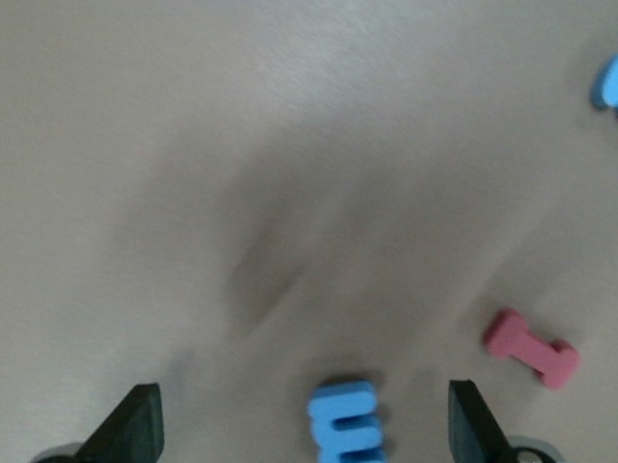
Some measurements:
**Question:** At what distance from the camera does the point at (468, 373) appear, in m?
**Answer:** Approximately 0.178 m.

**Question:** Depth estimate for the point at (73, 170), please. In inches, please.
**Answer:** Approximately 6.7 in.

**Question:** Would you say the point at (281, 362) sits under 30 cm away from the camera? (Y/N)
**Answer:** Y.

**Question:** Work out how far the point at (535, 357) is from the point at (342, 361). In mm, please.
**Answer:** Approximately 68 mm.

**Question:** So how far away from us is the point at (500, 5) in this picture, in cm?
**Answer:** Approximately 15.1 cm.

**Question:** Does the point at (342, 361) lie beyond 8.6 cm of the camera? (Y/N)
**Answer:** Y.

